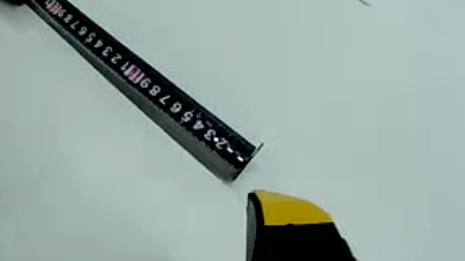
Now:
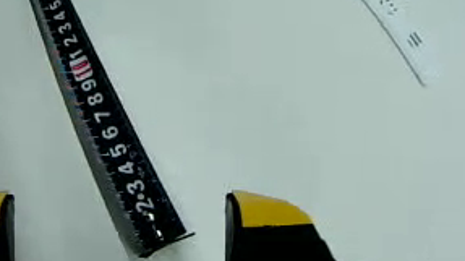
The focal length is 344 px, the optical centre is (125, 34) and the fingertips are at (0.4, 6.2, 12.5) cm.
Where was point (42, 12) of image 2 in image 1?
[85, 46]
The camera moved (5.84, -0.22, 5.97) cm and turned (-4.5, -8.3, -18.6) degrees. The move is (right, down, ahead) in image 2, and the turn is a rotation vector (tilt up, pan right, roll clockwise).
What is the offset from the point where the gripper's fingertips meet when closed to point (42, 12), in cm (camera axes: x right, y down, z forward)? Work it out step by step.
Same point in image 1: (85, 46)
Lens distortion: small
Corrected for the turn = (85, 46) rotated by (4.5, 8.3, 18.6) degrees = (137, 14)
Shift in x = 137 - 42 = 95 px
Pixels from centre = 137 - 125 = 12 px
Depth = (focal length * move right - pixels from centre * move ahead) / shift = (344 * 5.84 - 12 * 5.97) / 95 = (2008.96 - 71.64) / 95 = 1937.32 / 95 = 20.4 cm
Right of the camera = (x - centre x) * depth / focal length = (42 - 125) * 20.4 / 344 = -4.9 cm
Down from the camera = (y - centre y) * depth / focal length = (12 - 34) * 20.4 / 344 = -1.3 cm
Offset = (right, down, depth) - fingertips = (-4.9, -1.3, 20.4) - (0.4, 6.2, 12.5) = (-5.3, -7.5, 7.9) cm
If I closed now, would that point be between the fingertips? no
